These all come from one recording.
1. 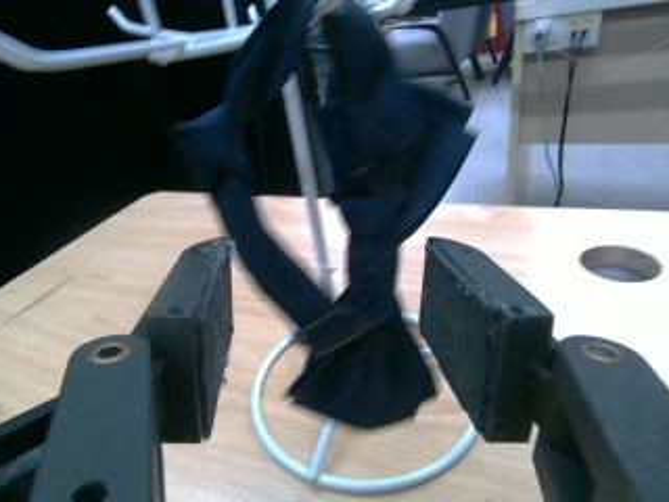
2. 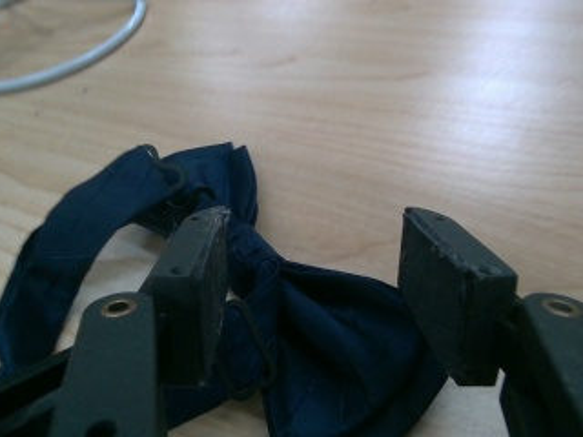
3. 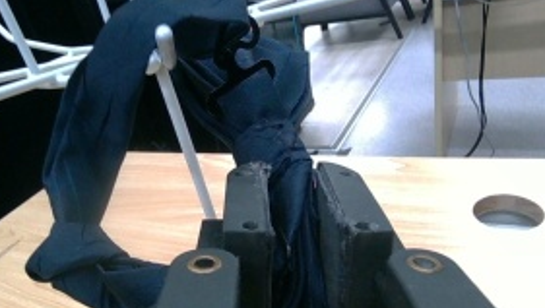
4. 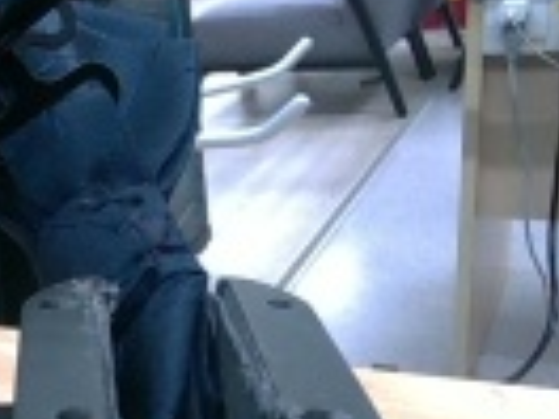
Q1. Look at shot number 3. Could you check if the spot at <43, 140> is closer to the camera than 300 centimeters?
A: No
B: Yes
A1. B: Yes

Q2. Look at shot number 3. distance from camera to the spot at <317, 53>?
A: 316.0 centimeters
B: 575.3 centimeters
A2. A: 316.0 centimeters

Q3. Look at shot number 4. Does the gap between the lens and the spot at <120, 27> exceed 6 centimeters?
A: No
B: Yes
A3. B: Yes

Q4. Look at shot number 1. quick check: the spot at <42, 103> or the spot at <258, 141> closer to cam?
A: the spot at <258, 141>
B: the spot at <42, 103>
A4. B: the spot at <42, 103>

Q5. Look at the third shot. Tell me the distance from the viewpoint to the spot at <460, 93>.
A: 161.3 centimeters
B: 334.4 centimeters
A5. A: 161.3 centimeters

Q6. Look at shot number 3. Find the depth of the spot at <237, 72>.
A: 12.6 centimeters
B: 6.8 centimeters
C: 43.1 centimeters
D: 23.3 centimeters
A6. A: 12.6 centimeters

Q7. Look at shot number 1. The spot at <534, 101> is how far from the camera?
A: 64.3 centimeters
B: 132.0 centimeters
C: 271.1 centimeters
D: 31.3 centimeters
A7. B: 132.0 centimeters

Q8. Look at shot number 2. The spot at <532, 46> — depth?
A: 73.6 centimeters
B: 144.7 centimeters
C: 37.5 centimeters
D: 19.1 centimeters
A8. D: 19.1 centimeters

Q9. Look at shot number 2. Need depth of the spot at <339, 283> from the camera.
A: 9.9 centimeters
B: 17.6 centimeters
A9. A: 9.9 centimeters

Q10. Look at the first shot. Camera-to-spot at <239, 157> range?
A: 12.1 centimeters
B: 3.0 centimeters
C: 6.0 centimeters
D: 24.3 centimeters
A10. A: 12.1 centimeters

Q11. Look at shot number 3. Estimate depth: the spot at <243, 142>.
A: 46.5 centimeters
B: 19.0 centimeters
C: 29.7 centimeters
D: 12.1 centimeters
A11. D: 12.1 centimeters

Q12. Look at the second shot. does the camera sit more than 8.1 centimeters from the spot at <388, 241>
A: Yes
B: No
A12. A: Yes

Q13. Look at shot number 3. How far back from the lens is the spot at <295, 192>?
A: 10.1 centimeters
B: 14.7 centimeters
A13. A: 10.1 centimeters

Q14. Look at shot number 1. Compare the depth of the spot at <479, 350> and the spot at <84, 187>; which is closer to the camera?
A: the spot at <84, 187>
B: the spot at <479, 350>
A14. B: the spot at <479, 350>

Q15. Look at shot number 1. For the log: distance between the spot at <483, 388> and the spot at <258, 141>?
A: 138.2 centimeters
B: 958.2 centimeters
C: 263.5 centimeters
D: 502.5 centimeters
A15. A: 138.2 centimeters

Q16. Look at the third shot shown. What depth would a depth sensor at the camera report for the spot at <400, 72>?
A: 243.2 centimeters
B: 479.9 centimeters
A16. A: 243.2 centimeters

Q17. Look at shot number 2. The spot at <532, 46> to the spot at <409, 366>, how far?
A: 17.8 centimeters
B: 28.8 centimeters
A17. A: 17.8 centimeters

